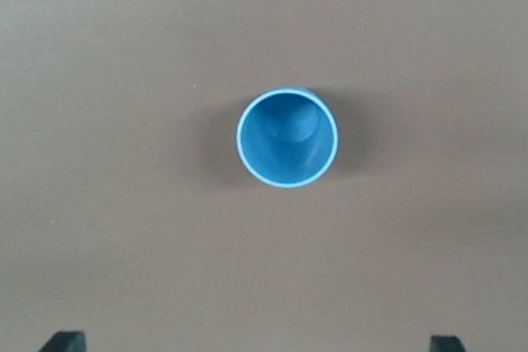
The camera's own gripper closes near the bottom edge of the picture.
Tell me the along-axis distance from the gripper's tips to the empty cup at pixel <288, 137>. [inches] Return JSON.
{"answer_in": 15.7}

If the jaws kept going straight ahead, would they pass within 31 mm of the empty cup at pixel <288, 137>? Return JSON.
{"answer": true}

